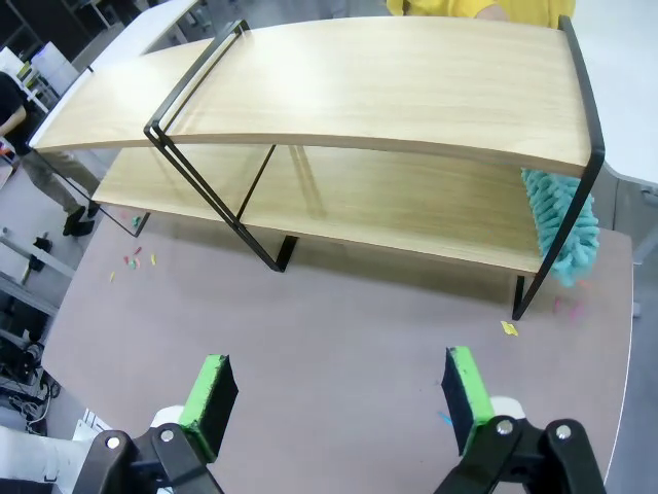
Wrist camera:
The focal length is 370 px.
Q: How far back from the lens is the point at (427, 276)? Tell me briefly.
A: The depth is 57.0 cm.
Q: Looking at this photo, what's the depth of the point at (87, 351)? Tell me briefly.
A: Maybe 69.6 cm.
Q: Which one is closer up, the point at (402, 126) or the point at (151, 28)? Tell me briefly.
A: The point at (402, 126) is the nearer one.
